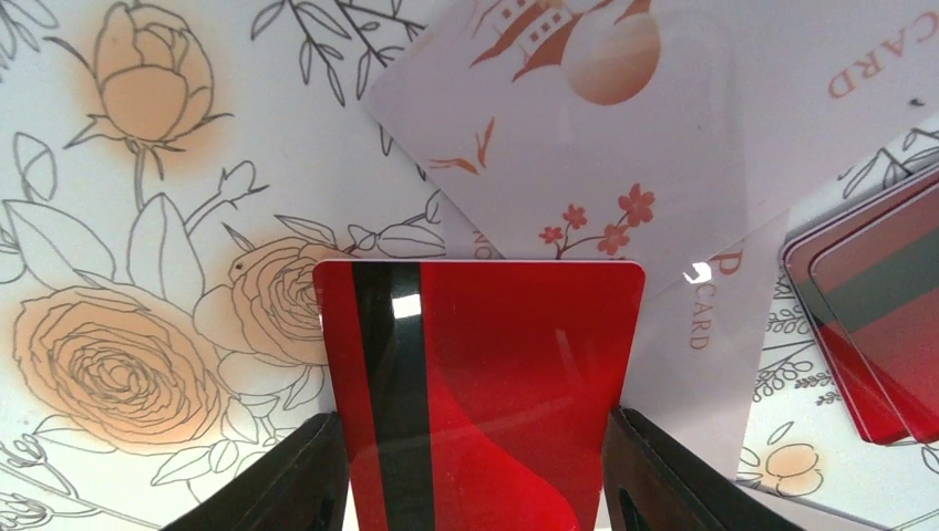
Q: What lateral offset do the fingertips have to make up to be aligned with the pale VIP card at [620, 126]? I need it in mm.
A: Right 19 millimetres.
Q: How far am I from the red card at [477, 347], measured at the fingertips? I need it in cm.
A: 2.3 centimetres.
